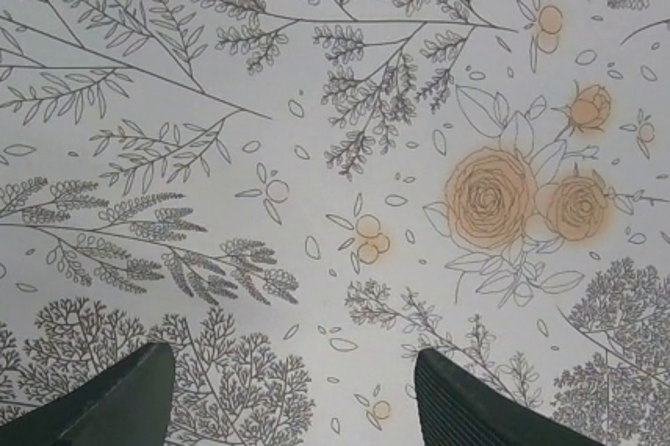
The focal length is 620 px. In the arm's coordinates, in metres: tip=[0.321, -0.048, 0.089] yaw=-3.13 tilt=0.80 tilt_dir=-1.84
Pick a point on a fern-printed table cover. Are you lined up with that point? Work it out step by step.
Fern-printed table cover: pixel (304, 144)
Spot straight below the gripper: (234, 313)
Offset right in the image: about 0.025 m
Offset up in the image: about 0.061 m
Image right, in the arm's axes = (cos(yaw), sin(yaw)) = (cos(-3.13), sin(-3.13)) = (-1.000, -0.012)
Image up, in the arm's axes = (-sin(yaw), cos(yaw)) = (0.012, -1.000)
Move = offset right * image right + offset up * image up = 0.025 * (-1.000, -0.012) + 0.061 * (0.012, -1.000) = (-0.024, -0.061) m
New position = tip + move = (0.321, -0.048) + (-0.024, -0.061) = (0.297, -0.109) m
Length of the move = sqrt((-0.024)^2 + (-0.061)^2) = 0.066 m
Lined up (within 0.02 m)? 0.066 >= 0.02, so no
